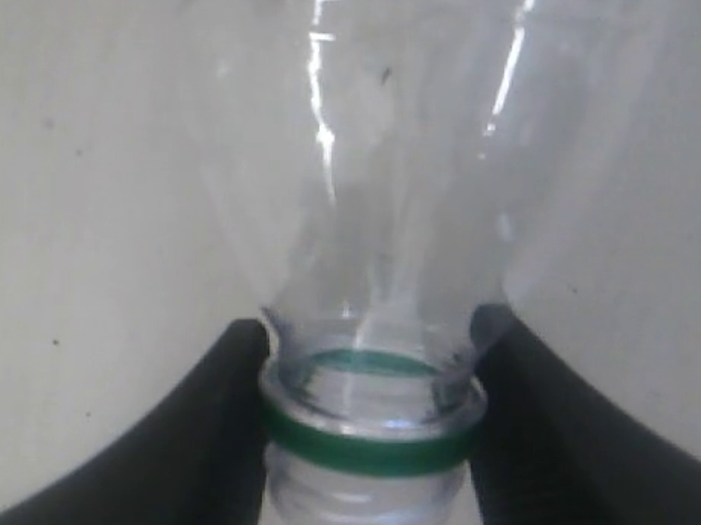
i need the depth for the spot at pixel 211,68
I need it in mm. 146 millimeters, roughly.
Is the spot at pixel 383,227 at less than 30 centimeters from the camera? yep
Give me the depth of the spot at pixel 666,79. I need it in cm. It's about 12.3 centimeters away.
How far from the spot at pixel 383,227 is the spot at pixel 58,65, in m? roughly 0.077 meters
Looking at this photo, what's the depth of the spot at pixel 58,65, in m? About 0.157 meters from the camera.
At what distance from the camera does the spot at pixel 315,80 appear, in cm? About 13.9 centimeters.
